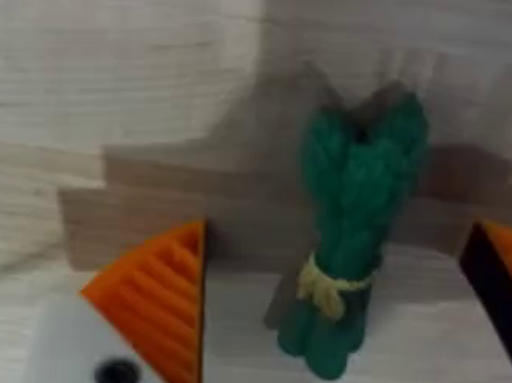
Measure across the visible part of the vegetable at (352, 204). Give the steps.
Actual size: about 9.5 cm
Edges: (318, 375), (374, 95)
Size in the image = sqrt((374 - 318)^2 + (375 - 95)^2) = 286 px
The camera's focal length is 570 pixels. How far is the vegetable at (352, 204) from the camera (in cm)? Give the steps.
Distance = focal length * actual size / size in the image = 570 * 9.5 / 286 = 18.9 cm
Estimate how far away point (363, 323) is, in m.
0.20
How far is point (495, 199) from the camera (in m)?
0.18
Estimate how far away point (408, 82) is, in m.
0.16
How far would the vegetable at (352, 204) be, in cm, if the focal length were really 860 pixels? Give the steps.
Distance = focal length * actual size / size in the image = 860 * 9.5 / 286 = 28.6 cm
